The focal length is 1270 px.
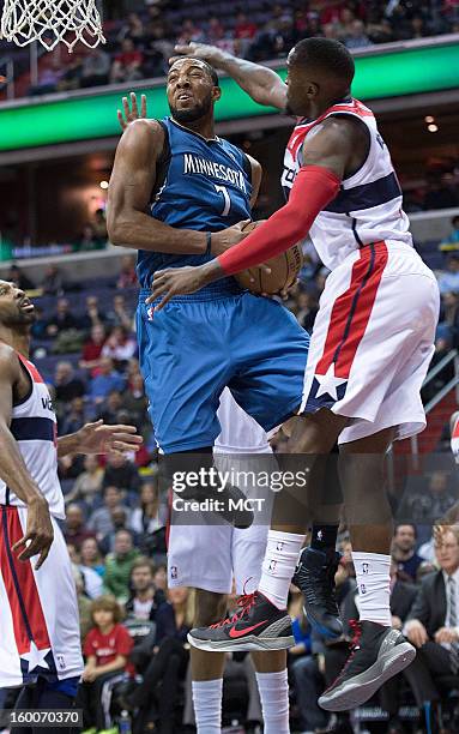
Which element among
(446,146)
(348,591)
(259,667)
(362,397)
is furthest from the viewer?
(446,146)

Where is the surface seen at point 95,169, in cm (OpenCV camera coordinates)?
(-290, -426, 2738)

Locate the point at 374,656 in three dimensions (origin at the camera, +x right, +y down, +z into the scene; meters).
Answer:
(0.53, 1.07, 4.67)

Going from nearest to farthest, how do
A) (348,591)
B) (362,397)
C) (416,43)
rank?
(362,397)
(348,591)
(416,43)

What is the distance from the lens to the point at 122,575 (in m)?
11.6

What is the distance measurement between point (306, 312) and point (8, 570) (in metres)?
9.26

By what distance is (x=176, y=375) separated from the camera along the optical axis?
5367 millimetres

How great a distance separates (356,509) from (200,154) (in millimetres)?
1790

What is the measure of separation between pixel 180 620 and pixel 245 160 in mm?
4949

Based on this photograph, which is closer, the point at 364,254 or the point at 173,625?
the point at 364,254

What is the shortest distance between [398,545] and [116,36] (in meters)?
15.8

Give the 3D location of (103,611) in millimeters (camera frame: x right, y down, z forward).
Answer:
(-1001, 1939, 10070)

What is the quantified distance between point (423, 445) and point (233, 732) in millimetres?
4472

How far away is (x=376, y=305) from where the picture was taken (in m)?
4.80

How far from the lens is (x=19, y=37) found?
755 centimetres

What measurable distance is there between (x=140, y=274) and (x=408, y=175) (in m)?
18.9

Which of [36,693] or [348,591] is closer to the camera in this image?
[36,693]

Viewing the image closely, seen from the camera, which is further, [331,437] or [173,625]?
[173,625]

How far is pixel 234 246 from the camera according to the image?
490 cm

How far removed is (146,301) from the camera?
526 cm

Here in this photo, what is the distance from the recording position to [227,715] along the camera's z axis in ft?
31.1

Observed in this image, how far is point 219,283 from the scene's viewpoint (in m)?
5.56

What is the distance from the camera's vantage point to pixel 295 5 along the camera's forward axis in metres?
22.3
